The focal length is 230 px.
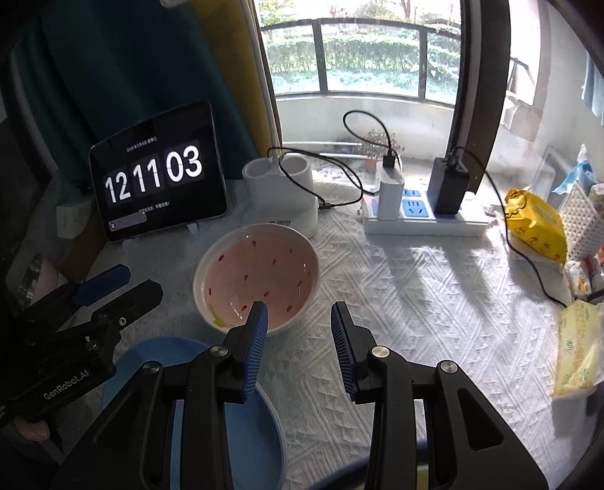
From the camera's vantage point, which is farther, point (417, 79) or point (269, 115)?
point (417, 79)

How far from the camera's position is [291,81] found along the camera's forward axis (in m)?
1.49

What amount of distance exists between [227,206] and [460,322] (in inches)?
13.28

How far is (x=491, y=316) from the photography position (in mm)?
192

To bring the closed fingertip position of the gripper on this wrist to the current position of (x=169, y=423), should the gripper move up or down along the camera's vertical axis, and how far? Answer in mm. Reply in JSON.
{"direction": "down", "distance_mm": 22}

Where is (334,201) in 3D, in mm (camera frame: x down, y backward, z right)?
(-67, -336, 53)

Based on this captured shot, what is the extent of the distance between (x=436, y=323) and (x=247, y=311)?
0.20m

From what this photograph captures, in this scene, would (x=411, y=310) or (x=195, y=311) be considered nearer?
(x=411, y=310)

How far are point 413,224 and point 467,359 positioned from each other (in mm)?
177

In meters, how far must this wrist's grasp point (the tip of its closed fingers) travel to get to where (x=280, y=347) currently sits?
0.11

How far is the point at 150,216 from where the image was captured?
1.038ft

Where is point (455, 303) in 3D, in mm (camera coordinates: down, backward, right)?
(65, -215, 178)

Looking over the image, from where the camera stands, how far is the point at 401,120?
1.45 meters

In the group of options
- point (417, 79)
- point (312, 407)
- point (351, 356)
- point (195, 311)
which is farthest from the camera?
point (417, 79)

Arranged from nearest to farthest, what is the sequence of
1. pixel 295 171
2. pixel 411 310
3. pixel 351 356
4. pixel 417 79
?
pixel 351 356 → pixel 411 310 → pixel 295 171 → pixel 417 79

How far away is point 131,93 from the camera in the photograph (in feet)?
0.79

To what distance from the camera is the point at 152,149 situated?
0.28 m

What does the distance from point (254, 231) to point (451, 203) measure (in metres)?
0.24

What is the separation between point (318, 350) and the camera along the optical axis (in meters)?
0.21

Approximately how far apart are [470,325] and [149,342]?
1.104ft

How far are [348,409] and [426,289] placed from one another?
0.507 feet

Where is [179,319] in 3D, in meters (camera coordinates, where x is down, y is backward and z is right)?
(0.088, -0.244, -0.143)

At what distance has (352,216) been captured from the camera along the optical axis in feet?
1.04

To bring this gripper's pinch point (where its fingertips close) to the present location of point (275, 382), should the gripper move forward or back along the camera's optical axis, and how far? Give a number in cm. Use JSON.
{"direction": "forward", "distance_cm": 6.5}

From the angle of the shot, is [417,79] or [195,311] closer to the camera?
[195,311]

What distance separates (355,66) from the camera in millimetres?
1292

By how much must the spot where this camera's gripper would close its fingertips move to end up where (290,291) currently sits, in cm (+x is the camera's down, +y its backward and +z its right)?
(1.2, -12.0, -1.0)
